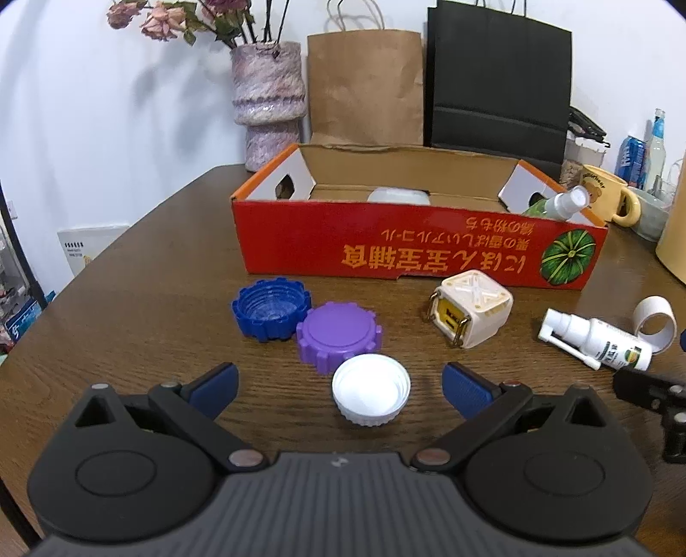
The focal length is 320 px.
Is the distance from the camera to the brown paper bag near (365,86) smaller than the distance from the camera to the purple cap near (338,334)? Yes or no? no
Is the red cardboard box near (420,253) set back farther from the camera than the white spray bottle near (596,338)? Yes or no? yes
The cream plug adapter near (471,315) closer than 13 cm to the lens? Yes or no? no
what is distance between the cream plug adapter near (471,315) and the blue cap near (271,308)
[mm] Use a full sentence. A string stretched from the cream plug adapter near (471,315) to the blue cap near (271,308) would measure 135 mm.
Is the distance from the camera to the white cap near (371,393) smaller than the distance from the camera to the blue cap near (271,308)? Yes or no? yes
